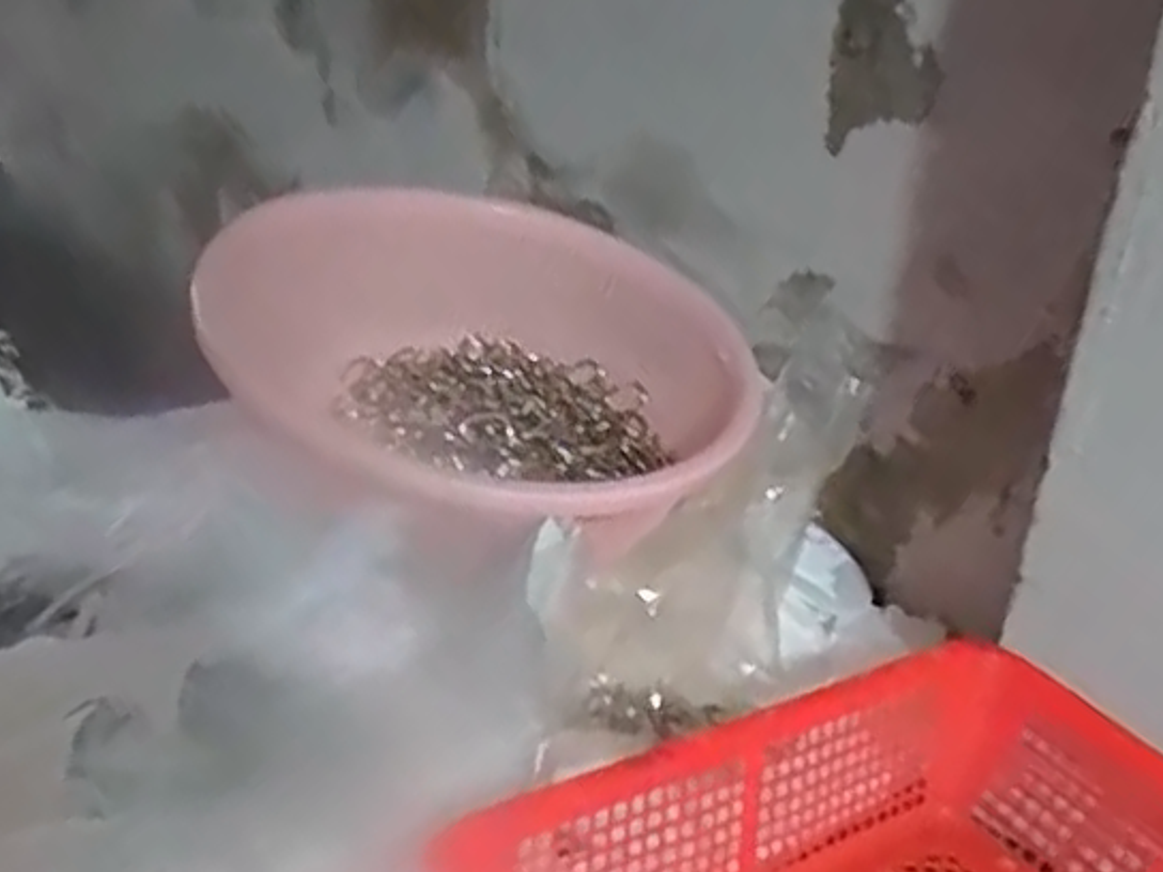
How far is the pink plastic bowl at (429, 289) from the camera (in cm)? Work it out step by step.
Opposite edges: (200, 256), (751, 439)
Physical span ≈ 30.3 cm
Span in pixels = √((751 - 200)² + (439 - 256)²) = 581 px
Focal length ≈ 1260 px
Depth = focal length × physical span / span in pixels = 1260 × 30.3 / 581 = 65.7 cm
